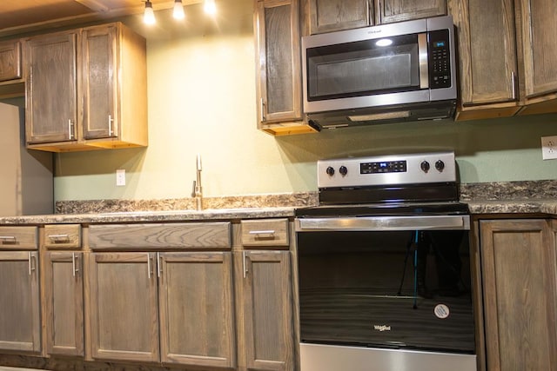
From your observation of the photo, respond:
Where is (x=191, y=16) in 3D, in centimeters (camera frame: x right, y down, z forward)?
(-58, -113, 286)

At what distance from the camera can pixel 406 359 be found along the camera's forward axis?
1856 mm

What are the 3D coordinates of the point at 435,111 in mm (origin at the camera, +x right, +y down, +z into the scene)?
(821, -387, 2230)

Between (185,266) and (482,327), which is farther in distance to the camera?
(185,266)

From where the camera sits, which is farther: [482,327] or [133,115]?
[133,115]

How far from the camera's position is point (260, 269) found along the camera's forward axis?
6.81ft

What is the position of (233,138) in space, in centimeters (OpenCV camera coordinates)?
(-29, -31, 278)

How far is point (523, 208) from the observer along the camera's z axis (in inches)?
69.2

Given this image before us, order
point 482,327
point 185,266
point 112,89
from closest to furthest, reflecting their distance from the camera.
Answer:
point 482,327 → point 185,266 → point 112,89

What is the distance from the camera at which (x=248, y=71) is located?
2758mm

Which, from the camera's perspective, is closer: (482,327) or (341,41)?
(482,327)

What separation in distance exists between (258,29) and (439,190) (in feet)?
4.39

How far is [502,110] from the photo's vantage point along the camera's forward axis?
2.18 meters

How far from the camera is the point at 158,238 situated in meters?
2.19

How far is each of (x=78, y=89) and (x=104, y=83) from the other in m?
0.19

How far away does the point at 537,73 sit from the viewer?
1.95 meters

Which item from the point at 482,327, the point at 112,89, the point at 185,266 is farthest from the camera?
the point at 112,89

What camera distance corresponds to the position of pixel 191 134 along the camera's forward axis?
286 centimetres

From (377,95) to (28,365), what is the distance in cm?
250

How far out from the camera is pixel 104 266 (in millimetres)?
2271

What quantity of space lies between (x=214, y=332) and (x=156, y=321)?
12.7 inches

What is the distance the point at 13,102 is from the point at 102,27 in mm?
1132

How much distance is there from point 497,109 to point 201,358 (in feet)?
6.31
